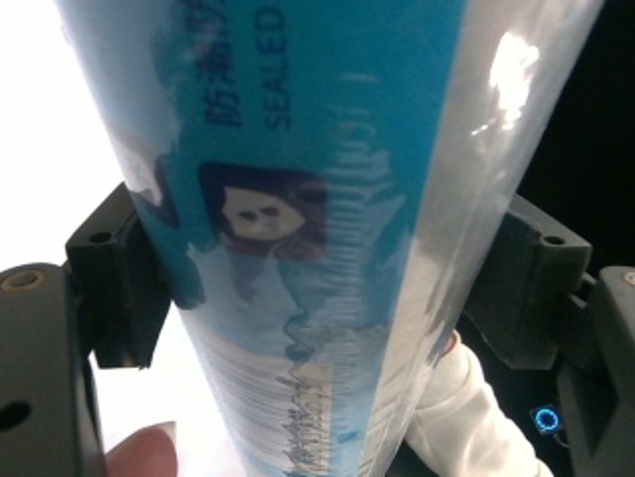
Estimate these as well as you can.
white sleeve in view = Yes.
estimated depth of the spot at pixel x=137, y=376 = 25.1cm.
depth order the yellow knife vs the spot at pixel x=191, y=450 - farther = No yellow knife in this image.
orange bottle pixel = No orange bottle visible.
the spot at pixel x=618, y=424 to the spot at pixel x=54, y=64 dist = 42.6cm.
